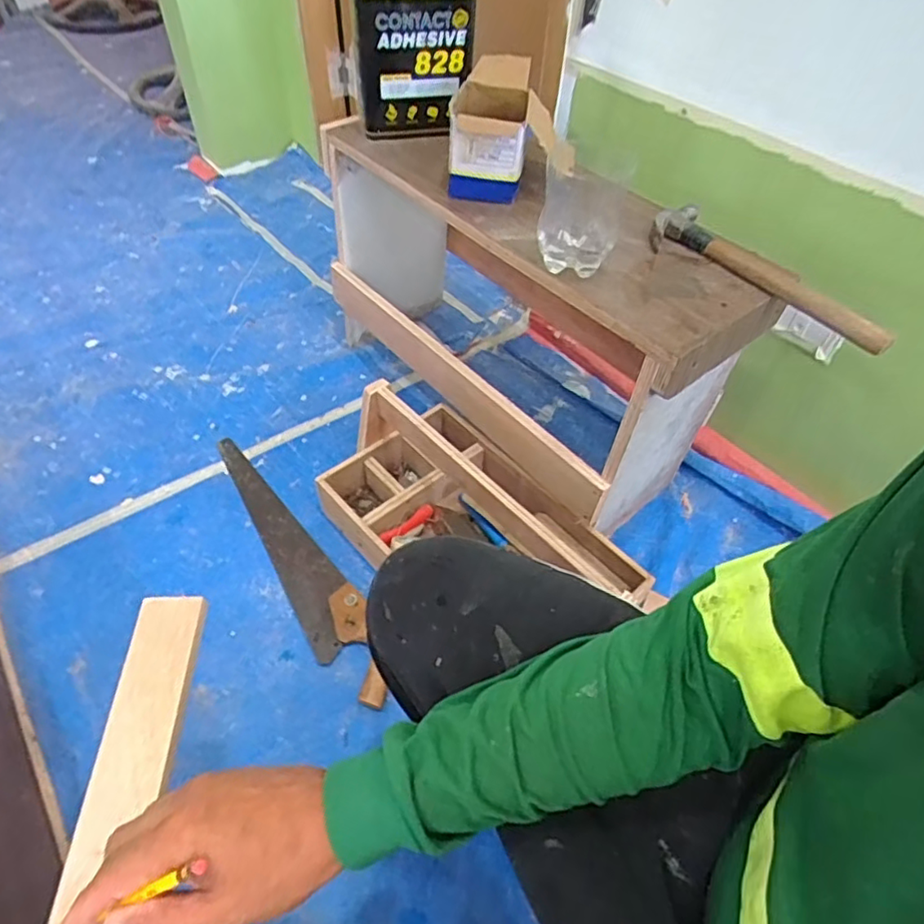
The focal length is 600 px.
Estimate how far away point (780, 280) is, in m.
0.698
